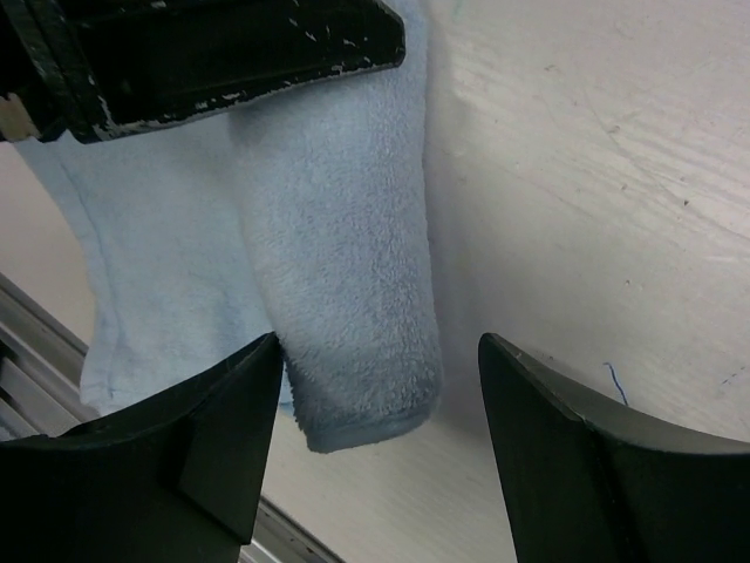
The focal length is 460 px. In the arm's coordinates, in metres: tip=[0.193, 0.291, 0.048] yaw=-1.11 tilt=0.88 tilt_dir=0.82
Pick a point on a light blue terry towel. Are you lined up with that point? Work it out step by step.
Light blue terry towel: at (230, 228)
Spot straight below the gripper: (380, 344)
Offset right in the picture ≈ -0.083 m
Offset up in the picture ≈ 0.041 m
Picture right, in the arm's axes = (cos(yaw), sin(yaw)) = (cos(-1.11), sin(-1.11)) = (0.445, -0.896)
Picture up, in the arm's axes = (-sin(yaw), cos(yaw)) = (0.896, 0.445)
Move = offset right × picture right + offset up × picture up = -0.083 × (0.445, -0.896) + 0.041 × (0.896, 0.445) = (0.000, 0.093) m
New position = tip + move = (0.193, 0.291) + (0.000, 0.093) = (0.193, 0.384) m
Length of the move = √(0.000² + 0.093²) = 0.093 m
Lined up (within 0.02 m)? 0.093 ≥ 0.02, so no
